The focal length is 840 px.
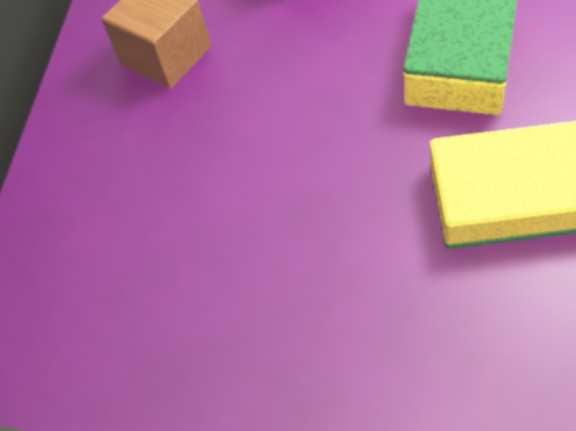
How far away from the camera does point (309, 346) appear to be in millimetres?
518

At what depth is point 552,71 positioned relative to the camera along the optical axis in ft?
2.009

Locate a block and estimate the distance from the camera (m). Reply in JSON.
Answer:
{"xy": [157, 31], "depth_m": 0.611}

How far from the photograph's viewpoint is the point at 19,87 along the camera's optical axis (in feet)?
2.745

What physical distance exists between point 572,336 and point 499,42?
0.701 feet

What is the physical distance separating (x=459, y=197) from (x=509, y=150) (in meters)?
0.050

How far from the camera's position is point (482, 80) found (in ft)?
1.867

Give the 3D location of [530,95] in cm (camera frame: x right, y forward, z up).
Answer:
(17.7, 60.2, 8.8)

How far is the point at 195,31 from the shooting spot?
0.641 m

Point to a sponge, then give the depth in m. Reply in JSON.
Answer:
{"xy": [462, 38], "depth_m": 0.587}

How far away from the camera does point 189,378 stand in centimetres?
51.7

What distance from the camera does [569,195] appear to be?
1.693 ft

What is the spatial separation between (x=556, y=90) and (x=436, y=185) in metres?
0.133

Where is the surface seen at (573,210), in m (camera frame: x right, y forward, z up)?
(0.179, 0.512, 0.004)

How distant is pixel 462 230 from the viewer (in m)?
0.522
